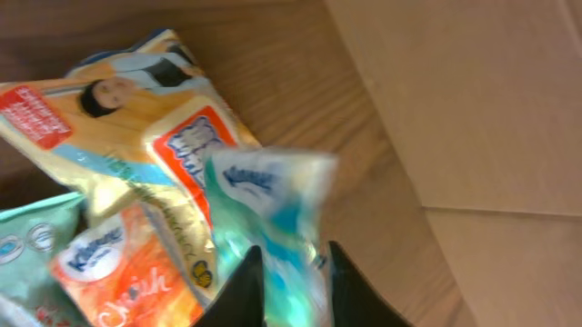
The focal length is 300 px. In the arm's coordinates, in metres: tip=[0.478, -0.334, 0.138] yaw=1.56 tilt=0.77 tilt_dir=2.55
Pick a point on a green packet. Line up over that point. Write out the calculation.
Green packet: pixel (39, 223)
Spot straight below the gripper: (198, 241)
Gap right in the image ≈ -0.087 m
Gap up in the image ≈ 0.012 m
Image right, in the arm's axes = (cos(yaw), sin(yaw)) = (cos(1.56), sin(1.56)) = (0.011, 1.000)
Image up, in the arm's axes = (-sin(yaw), cos(yaw)) = (-1.000, 0.011)
Move = gap right * image right + gap up * image up = -0.087 * (0.011, 1.000) + 0.012 * (-1.000, 0.011) = (-0.013, -0.087) m
Target = tip + move = (0.478, -0.334) + (-0.013, -0.087) = (0.465, -0.421) m
Distance to move = sqrt((-0.013)^2 + (-0.087)^2) = 0.088 m
Lined up before the move (within 0.02 m)? 0.088 >= 0.02, so no
